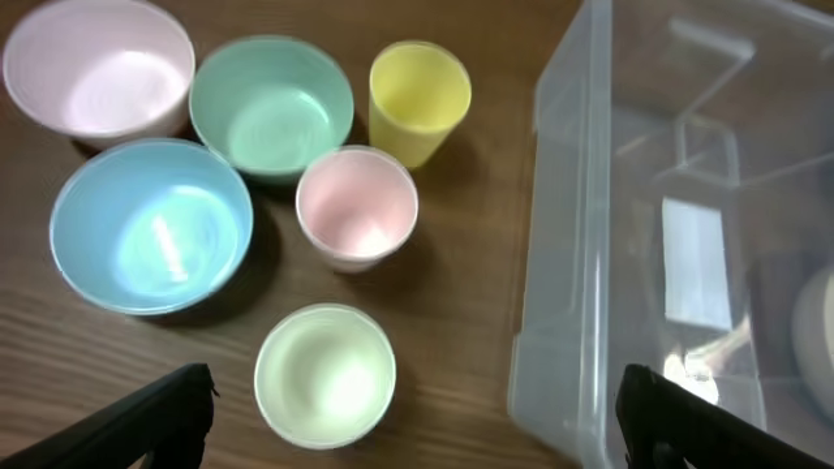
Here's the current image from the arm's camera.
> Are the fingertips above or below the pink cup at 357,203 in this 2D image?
Below
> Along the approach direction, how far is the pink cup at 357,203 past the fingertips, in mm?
243 mm
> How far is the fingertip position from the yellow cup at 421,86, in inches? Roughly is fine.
12 in
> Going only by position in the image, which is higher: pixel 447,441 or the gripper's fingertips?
The gripper's fingertips
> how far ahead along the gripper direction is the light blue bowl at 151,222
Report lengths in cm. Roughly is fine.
21 cm
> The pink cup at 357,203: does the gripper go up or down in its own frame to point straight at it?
Down
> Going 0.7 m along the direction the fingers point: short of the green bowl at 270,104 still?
No
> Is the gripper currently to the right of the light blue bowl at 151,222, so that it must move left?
Yes
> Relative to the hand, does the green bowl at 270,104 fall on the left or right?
Left
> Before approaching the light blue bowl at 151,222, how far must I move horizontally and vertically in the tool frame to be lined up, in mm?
Left 198 mm, down 56 mm
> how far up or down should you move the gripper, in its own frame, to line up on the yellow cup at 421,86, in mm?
Up 28 mm
